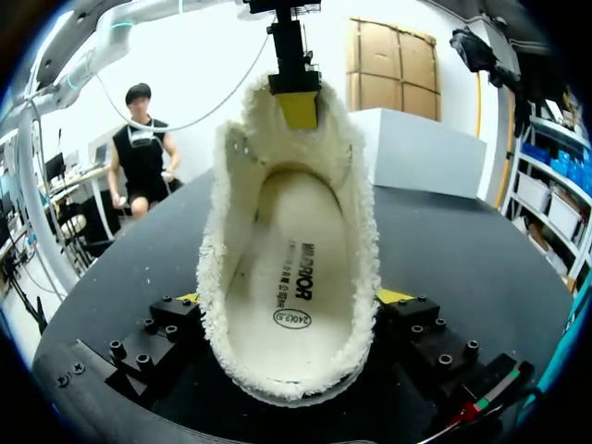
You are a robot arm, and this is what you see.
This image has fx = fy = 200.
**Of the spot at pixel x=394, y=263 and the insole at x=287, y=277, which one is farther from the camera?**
The spot at pixel x=394, y=263, by depth.

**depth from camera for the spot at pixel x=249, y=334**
I'd estimate 7.0 centimeters.

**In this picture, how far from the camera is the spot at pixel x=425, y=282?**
Around 12.7 centimeters.

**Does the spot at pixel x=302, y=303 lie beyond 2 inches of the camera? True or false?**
true

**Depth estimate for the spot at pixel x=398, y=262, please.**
It's roughly 15.2 centimeters from the lens.

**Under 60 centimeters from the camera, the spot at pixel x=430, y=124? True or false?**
true

